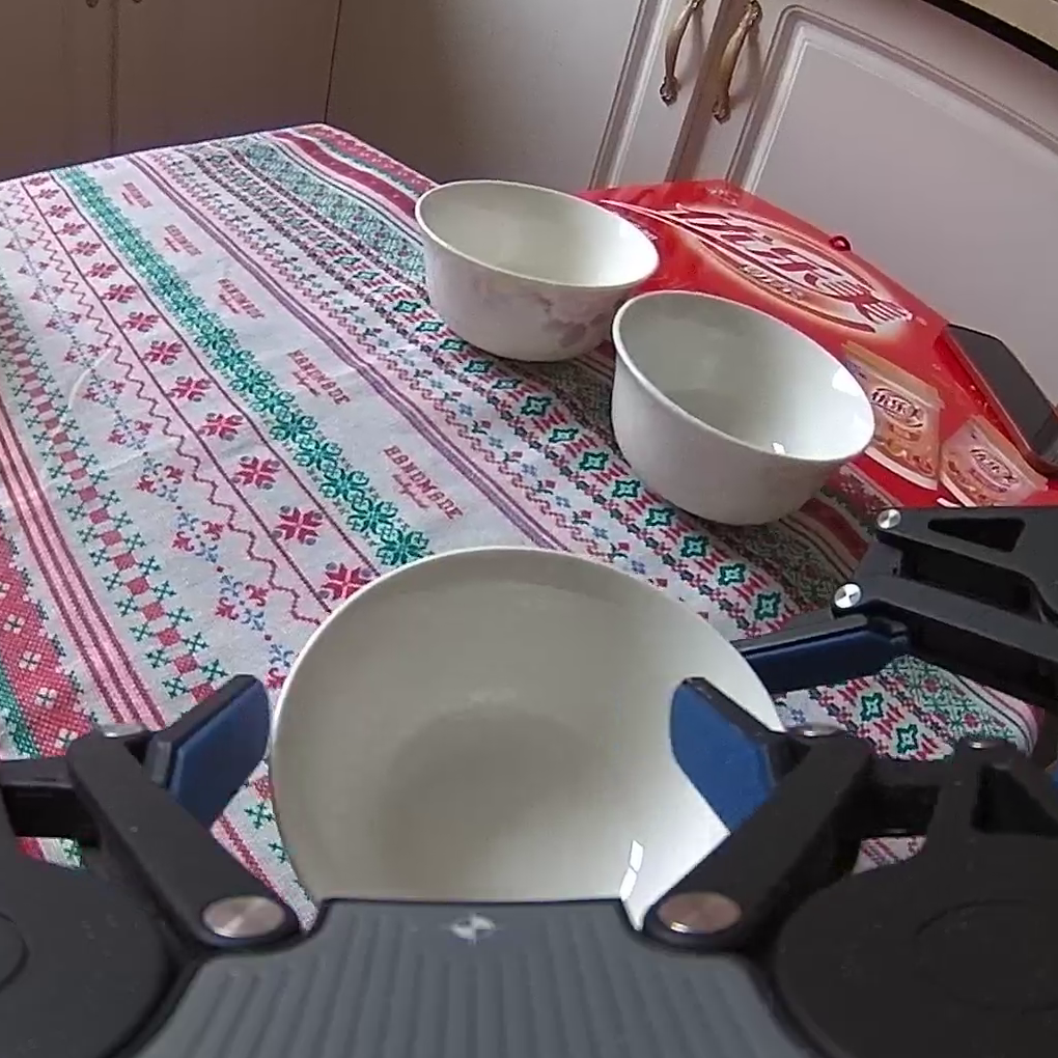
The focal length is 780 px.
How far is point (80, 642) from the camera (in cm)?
20.1
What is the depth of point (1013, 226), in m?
0.55
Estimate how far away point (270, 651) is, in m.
0.21
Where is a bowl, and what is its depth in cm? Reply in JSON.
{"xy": [489, 232], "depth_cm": 36.4}
